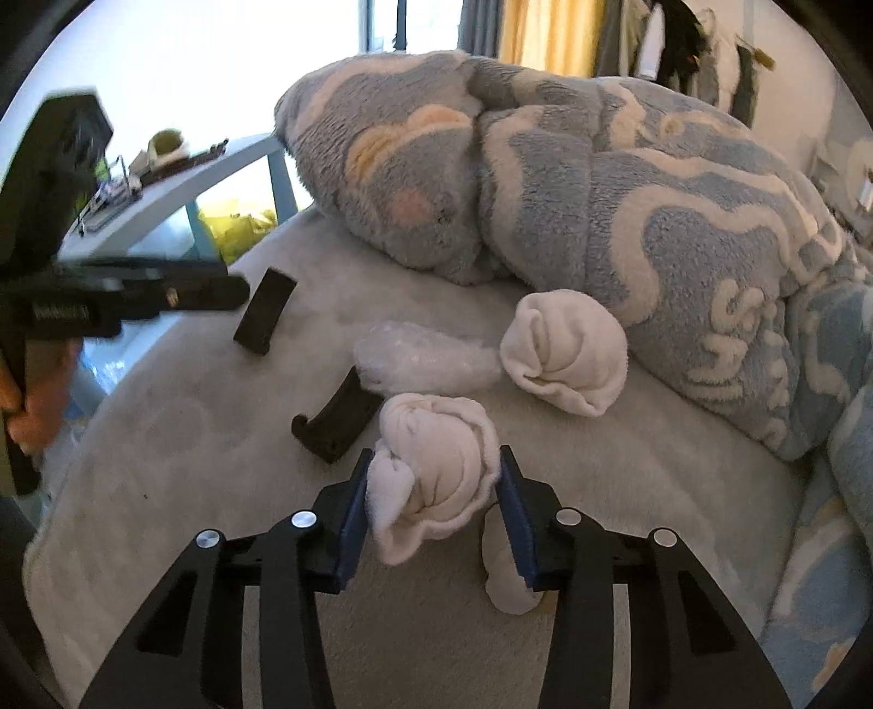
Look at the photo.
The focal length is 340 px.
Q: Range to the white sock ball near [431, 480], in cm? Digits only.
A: 9.8
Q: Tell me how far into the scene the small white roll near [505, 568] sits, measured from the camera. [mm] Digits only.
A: 109
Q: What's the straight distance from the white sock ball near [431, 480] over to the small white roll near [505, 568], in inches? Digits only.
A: 2.0
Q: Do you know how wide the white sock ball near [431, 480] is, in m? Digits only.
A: 0.040
